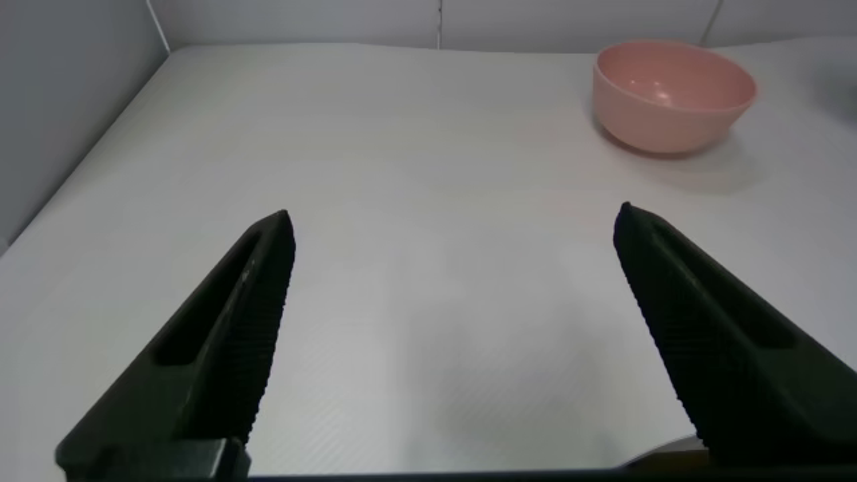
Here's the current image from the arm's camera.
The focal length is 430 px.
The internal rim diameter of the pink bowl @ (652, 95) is 13.4 centimeters.
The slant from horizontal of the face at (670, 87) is 58 degrees.
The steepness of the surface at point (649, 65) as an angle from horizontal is 63 degrees.
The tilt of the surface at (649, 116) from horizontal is 71 degrees.
